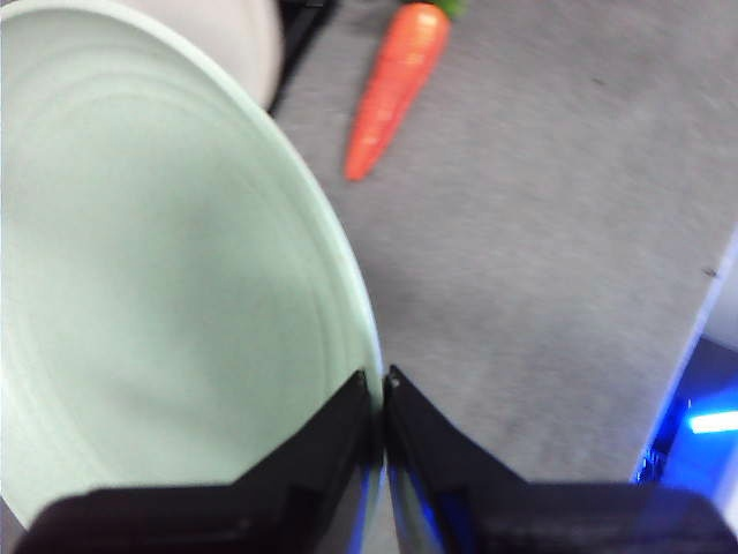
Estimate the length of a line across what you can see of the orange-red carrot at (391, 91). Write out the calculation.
Physical span ~ 3.7 cm
Edges: (368, 82), (412, 101)
Apparent span = sqrt((412 - 368)**2 + (101 - 82)**2) = 48 px
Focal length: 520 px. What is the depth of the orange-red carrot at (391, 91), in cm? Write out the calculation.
Depth = focal length * physical span / apparent span = 520 * 3.7 / 48 = 40.1 cm
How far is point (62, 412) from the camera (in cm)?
18.5
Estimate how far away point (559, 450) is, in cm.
34.0
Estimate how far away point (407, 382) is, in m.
0.118
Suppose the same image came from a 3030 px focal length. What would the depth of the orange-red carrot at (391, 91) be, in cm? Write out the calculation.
Depth = focal length * physical span / apparent span = 3030 * 3.7 / 48 = 233.6 cm
